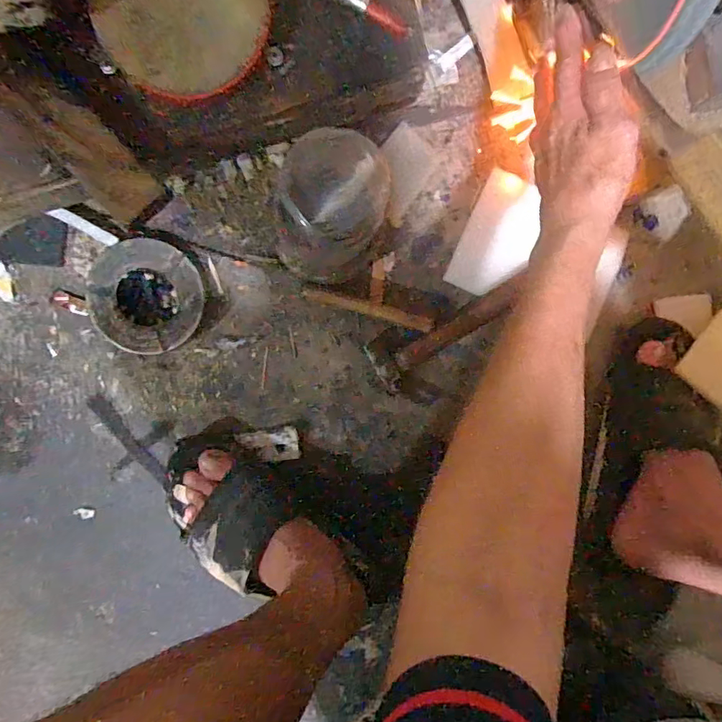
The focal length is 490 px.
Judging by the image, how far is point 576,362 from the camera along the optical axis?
0.951 feet

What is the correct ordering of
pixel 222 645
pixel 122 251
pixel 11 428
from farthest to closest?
pixel 11 428
pixel 122 251
pixel 222 645

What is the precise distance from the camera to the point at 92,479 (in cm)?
51.5

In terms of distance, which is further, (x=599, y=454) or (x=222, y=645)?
(x=599, y=454)

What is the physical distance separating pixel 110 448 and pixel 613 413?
53.1cm

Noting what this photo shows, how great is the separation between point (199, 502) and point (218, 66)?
383mm

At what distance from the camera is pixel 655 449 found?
465 mm

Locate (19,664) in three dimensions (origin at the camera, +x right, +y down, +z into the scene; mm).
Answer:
(-382, 338, 543)

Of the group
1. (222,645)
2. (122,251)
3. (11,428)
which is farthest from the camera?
(11,428)

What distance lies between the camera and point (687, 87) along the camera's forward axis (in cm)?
42.6

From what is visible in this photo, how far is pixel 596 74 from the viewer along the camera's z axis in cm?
32.2

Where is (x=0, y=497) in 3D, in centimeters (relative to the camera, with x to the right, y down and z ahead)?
(-38.6, 14.6, 52.1)

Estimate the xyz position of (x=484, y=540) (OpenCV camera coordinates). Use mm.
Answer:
(60, 88, 238)

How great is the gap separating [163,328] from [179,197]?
131 millimetres

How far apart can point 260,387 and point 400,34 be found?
13.35 inches

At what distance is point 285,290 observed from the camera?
1.680ft

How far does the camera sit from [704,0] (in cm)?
25.5

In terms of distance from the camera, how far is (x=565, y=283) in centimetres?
29.8

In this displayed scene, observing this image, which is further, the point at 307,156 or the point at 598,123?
the point at 307,156

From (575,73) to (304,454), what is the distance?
1.320 ft

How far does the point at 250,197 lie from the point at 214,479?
28.5cm

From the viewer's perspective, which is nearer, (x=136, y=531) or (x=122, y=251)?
(x=122, y=251)

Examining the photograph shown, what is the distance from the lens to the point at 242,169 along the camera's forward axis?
484mm
